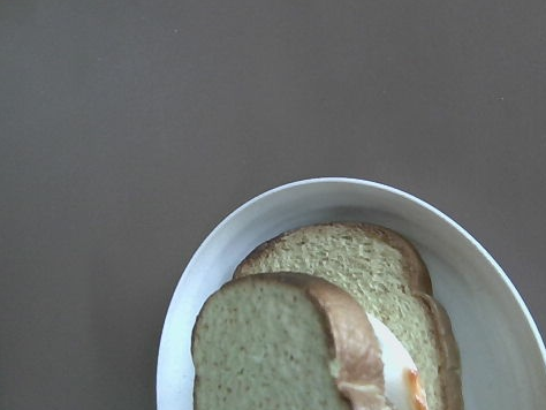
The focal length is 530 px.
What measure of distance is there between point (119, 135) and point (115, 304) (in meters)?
0.115

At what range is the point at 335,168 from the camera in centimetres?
27.5

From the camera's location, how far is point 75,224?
396 mm

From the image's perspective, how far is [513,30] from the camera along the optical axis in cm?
22.9

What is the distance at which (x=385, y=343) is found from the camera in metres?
0.227

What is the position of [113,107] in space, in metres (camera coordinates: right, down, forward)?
(-0.111, -0.068, 0.383)

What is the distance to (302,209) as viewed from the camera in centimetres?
26.9

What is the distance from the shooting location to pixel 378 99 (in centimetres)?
26.5

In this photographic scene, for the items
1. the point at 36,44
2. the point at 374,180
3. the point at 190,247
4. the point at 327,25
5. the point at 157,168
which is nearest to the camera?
the point at 374,180

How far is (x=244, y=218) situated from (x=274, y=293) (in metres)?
0.126

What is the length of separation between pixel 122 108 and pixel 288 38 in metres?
0.139

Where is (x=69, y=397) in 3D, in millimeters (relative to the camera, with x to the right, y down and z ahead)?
(-141, 134, 380)

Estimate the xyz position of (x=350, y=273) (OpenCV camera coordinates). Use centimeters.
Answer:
(3.6, 3.2, 24.4)

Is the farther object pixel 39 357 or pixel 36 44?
pixel 36 44

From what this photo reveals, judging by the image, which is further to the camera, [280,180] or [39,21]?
[39,21]

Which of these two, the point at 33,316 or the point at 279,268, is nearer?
the point at 279,268

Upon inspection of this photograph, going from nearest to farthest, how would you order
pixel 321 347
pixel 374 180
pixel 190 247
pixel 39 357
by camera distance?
pixel 321 347
pixel 374 180
pixel 190 247
pixel 39 357

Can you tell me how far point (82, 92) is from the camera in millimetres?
405

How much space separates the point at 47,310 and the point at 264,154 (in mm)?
218

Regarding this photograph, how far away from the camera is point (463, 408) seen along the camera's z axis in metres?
0.222

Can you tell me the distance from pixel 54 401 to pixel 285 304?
306mm

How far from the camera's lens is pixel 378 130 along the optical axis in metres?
0.263

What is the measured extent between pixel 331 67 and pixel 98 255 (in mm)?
208
